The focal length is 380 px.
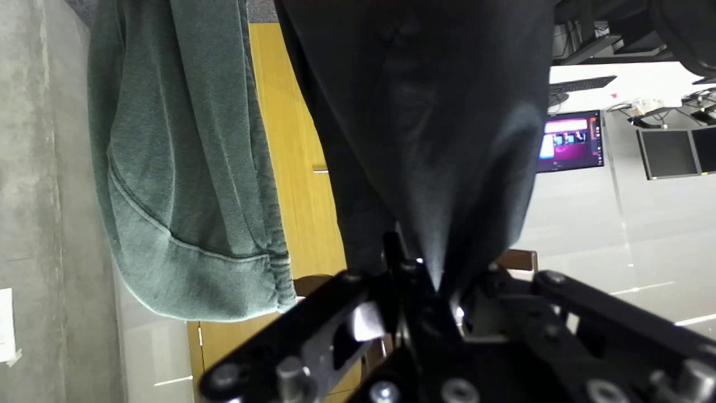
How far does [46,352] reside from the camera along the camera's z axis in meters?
1.620

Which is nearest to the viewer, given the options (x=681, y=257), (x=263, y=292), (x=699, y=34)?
(x=263, y=292)

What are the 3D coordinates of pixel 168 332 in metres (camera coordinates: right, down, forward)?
(-1.065, 0.762, 2.214)

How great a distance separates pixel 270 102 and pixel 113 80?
2173 millimetres

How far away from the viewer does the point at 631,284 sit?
2958mm

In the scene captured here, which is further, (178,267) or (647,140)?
(647,140)

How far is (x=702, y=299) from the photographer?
10.120 feet

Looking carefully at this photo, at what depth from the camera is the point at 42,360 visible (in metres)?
1.614

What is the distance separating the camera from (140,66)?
0.973 feet

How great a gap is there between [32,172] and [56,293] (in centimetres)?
54.1

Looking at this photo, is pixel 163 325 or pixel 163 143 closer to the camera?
pixel 163 143

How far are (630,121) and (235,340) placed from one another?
3226 mm

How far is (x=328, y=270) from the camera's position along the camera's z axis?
2.369 m

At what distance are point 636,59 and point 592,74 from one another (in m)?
0.198

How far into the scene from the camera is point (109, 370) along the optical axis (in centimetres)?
199.0

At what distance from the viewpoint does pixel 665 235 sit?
10.074ft

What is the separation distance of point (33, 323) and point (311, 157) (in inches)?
61.43

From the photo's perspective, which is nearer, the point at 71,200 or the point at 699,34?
the point at 699,34

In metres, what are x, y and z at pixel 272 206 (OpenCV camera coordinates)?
(-0.069, 0.005, 0.330)

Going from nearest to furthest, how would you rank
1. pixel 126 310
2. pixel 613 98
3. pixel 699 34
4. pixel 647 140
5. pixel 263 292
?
pixel 263 292, pixel 699 34, pixel 126 310, pixel 613 98, pixel 647 140

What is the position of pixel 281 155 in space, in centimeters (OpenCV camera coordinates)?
(-43.6, -27.8, 236.6)

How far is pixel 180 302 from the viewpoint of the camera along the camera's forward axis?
29.9 centimetres

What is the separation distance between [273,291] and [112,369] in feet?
7.307
